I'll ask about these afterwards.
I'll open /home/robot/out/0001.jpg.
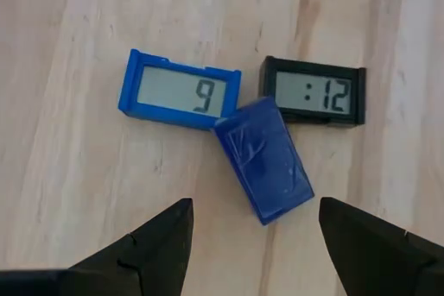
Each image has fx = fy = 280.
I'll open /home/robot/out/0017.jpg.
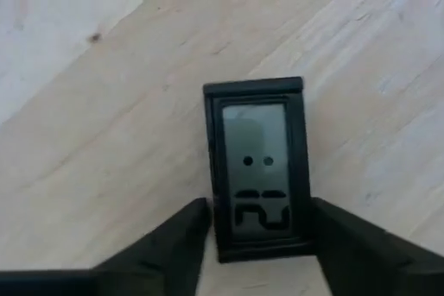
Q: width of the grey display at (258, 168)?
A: approximately 2.0 centimetres
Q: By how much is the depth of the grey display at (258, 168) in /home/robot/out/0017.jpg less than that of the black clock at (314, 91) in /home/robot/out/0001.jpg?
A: 7.9 centimetres
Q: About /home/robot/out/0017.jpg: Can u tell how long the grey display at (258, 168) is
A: approximately 4.4 centimetres
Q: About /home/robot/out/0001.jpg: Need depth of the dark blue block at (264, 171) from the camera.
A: approximately 15.3 centimetres
